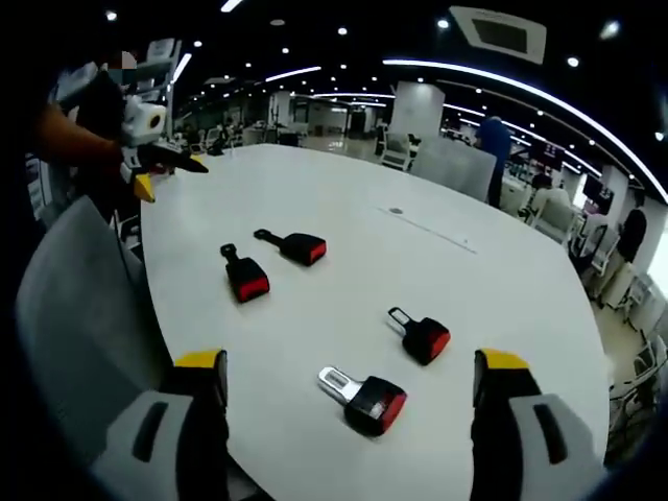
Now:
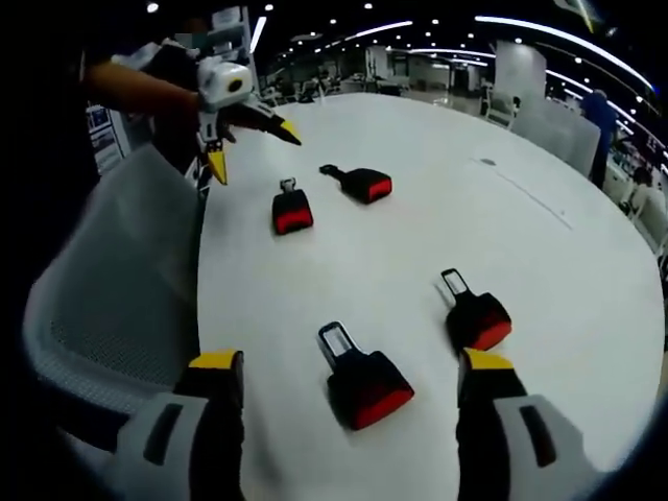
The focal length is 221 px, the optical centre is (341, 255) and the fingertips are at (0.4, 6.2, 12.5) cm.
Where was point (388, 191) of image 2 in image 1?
[324, 252]
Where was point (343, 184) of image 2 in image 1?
[282, 248]
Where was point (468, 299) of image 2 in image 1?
[413, 325]
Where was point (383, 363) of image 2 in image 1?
[380, 383]
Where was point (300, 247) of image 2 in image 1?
[265, 312]
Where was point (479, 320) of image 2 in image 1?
[427, 338]
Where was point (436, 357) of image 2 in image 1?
[406, 373]
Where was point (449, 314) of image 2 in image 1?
[403, 340]
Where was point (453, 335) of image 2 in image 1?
[413, 354]
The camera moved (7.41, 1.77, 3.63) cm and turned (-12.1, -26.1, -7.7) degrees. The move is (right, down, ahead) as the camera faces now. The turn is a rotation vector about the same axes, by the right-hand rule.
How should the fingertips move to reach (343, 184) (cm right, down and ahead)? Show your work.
In image 1: (282, 248)
Lens distortion: small
Without the rotation = (282, 248) rotated by (12.1, 26.1, 7.7) degrees = (389, 199)
Disparity in x = 389 − 343 = 46 px
Pixels from centre = 389 − 341 = 48 px
Depth = (focal length × move right − pixels from centre × move ahead) / disparity = (221 × 7.41 − 48 × 3.63) / 46 = (1637.61 − 174.24) / 46 = 1463.37 / 46 = 31.8 cm
Right of the camera ≈ 0.3 cm
Down from the camera ≈ -10.7 cm
From the fingertips = (right, down, depth) − fingertips = (0.3, -10.7, 31.8) − (0.4, 6.2, 12.5) = (-0.1, -16.9, 19.3) cm
Between the fingers? no
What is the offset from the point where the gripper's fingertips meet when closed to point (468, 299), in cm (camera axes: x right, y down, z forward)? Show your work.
In image 1: (413, 325)
Lens distortion: too large to triangulate
Depth ≈ 16.3 cm
Right of the camera ≈ 10.7 cm
Down from the camera ≈ 3.7 cm
From the fingertips = (right, down, depth) − fingertips = (10.7, 3.7, 16.3) − (0.4, 6.2, 12.5) = (10.3, -2.5, 3.8) cm
Between the fingers? no
